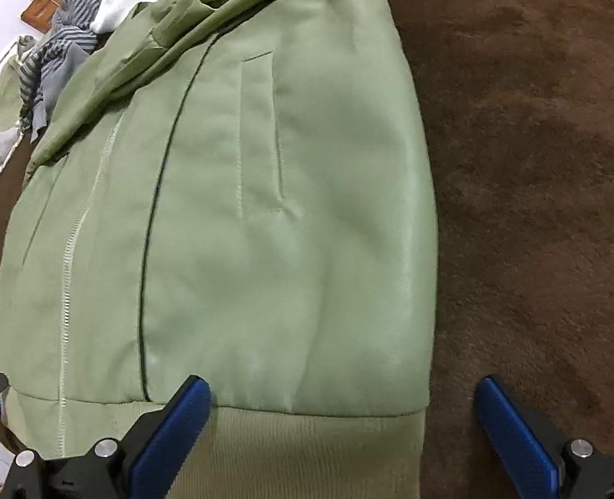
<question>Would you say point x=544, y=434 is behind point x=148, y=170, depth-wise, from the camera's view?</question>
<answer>no</answer>
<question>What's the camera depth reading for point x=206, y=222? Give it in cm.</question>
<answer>15.9cm</answer>
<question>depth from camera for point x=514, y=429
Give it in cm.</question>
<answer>6.8cm</answer>
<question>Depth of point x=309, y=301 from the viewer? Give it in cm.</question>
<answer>12.5cm</answer>
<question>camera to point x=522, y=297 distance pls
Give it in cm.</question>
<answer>10.1cm</answer>
